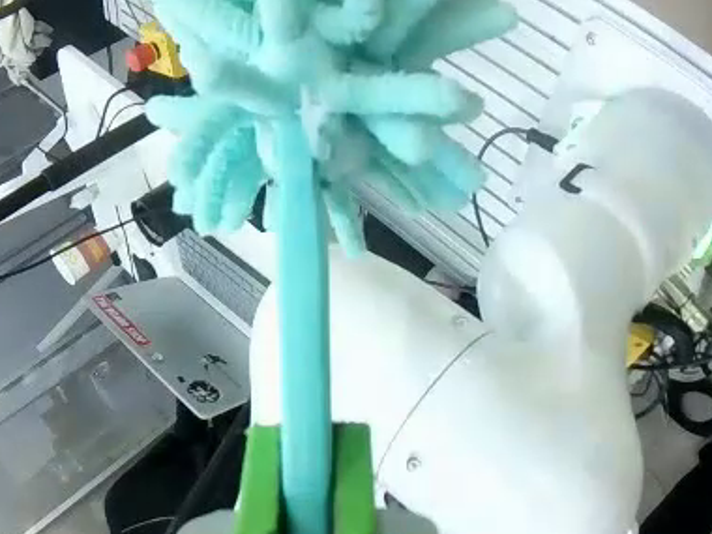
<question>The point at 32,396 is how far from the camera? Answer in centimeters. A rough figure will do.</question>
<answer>290</answer>
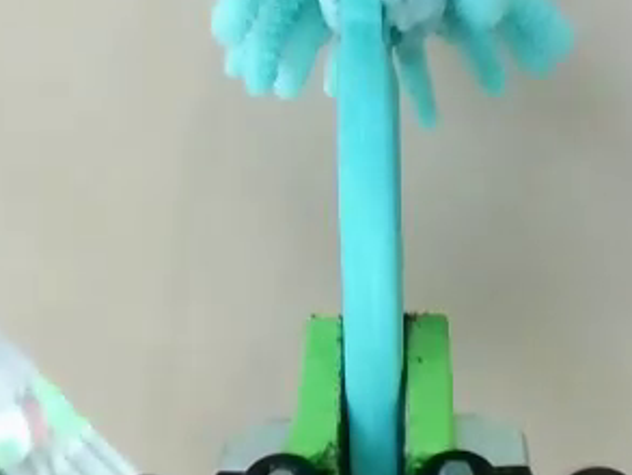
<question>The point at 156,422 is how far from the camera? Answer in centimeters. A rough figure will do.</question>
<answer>44</answer>
